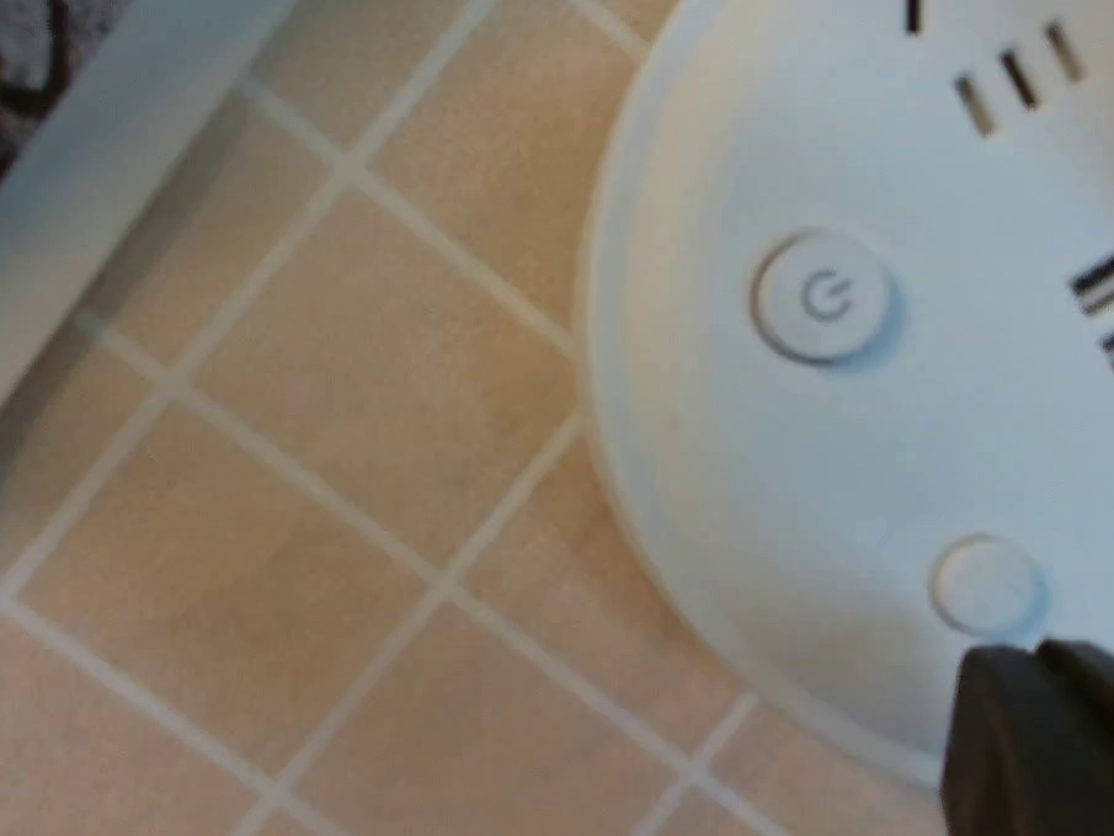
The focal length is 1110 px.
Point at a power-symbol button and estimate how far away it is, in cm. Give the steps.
Pixel: (825, 298)
Opposite edges: (763, 264), (879, 336)
Size in the image = sqrt((879 - 763)**2 + (336 - 264)**2) = 137 px
True size ~ 1.6 cm
Distance = focal length * true size / size in the image = 1110 * 1.6 / 137 = 13.0 cm
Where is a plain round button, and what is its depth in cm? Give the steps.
Pixel: (986, 582)
Opposite edges: (932, 579), (1048, 602)
Size in the image = sqrt((1048 - 932)**2 + (602 - 579)**2) = 118 px
True size ~ 1.5 cm
Distance = focal length * true size / size in the image = 1110 * 1.5 / 118 = 14.1 cm
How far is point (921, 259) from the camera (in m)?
0.13
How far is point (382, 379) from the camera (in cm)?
15.6
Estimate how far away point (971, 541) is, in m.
0.13
